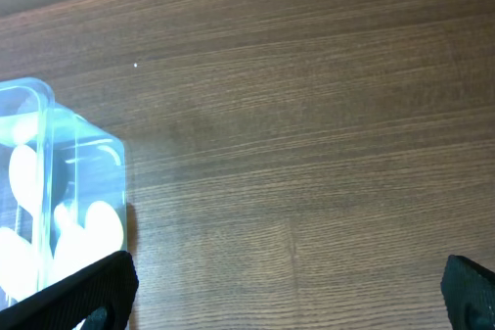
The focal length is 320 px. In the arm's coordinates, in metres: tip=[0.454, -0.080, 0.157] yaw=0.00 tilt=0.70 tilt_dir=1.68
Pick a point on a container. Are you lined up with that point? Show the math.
Container: at (51, 159)
Going straight down, the gripper lands at: (308, 250)
Gap right in the picture ~ -0.233 m
Gap up in the picture ~ 0.076 m
Picture right, in the arm's axes = (cos(yaw), sin(yaw)) = (cos(0.00), sin(0.00)) = (1.000, 0.000)
Picture up, in the arm's axes = (-sin(yaw), cos(yaw)) = (0.000, 1.000)
Move = gap right * picture right + gap up * picture up = -0.233 * (1.000, 0.000) + 0.076 * (0.000, 1.000) = (-0.233, 0.076) m
New position = tip + move = (0.454, -0.080) + (-0.233, 0.076) = (0.221, -0.004) m
Distance to move = sqrt((-0.233)**2 + 0.076**2) = 0.245 m
Lined up (within 0.02 m)? 0.245 >= 0.02, so no
